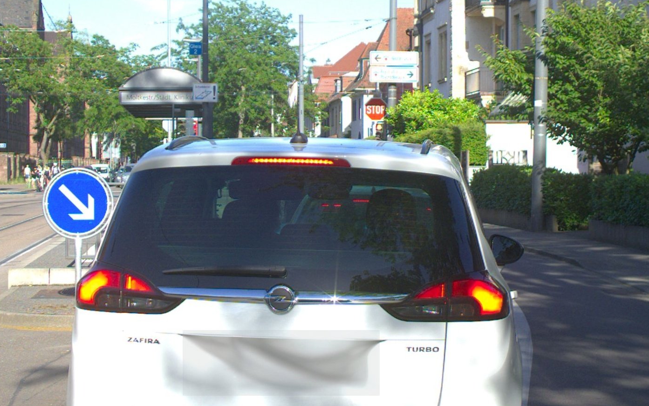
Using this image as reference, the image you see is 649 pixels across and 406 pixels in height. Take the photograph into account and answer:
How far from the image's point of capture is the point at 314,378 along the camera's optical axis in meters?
5.83

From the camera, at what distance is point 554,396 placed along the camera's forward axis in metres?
11.1

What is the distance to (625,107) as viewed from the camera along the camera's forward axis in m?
34.7

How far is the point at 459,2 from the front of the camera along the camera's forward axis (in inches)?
2704

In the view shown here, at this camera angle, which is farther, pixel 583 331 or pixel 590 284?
pixel 590 284

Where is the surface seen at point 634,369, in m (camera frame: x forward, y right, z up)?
(12.55, 2.41, -1.29)

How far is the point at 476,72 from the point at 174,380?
203 ft

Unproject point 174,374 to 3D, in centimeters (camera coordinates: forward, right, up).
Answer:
(589, -56, -63)

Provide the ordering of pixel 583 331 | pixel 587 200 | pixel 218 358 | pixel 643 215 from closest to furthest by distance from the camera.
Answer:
1. pixel 218 358
2. pixel 583 331
3. pixel 643 215
4. pixel 587 200

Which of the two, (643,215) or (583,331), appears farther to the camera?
(643,215)

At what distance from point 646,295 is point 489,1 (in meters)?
46.4

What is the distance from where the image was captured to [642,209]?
28.4 meters

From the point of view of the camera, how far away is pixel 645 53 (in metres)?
30.5

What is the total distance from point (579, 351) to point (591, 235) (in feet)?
61.3

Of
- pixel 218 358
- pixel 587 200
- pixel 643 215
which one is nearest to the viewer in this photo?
pixel 218 358

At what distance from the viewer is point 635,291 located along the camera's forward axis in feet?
66.8

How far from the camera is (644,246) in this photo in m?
28.3

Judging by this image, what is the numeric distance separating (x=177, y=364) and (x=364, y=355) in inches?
27.2

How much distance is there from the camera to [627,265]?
2461cm

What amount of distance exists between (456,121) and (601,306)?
128 ft

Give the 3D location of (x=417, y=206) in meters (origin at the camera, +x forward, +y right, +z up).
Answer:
(5.92, 0.34, -0.01)

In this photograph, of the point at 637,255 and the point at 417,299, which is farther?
the point at 637,255

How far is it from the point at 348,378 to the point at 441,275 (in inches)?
20.1
